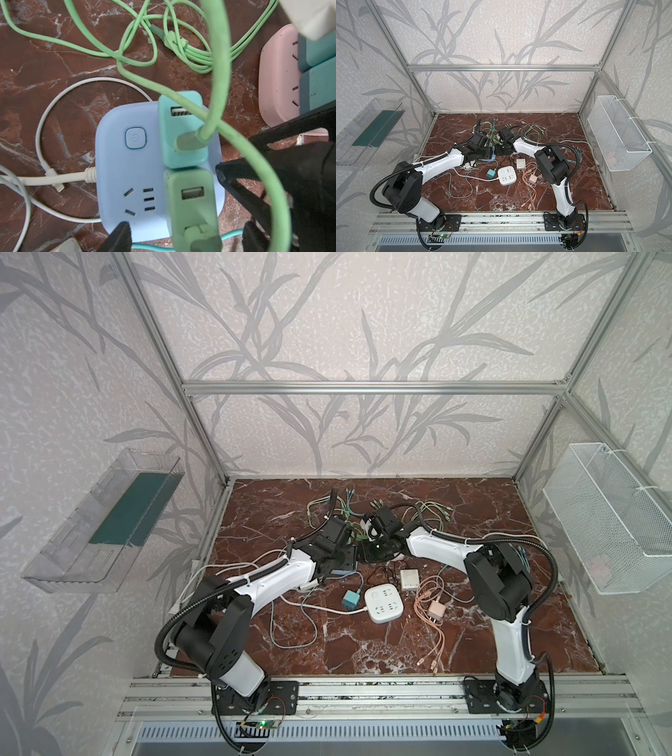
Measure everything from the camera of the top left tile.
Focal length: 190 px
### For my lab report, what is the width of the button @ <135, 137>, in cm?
1.6 centimetres.

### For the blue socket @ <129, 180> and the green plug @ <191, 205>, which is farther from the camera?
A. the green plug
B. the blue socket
B.

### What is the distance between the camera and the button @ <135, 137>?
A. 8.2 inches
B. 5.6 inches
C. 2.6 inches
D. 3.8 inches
B.

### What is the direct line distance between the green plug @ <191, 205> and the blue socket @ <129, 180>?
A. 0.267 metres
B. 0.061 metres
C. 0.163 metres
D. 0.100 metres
B.

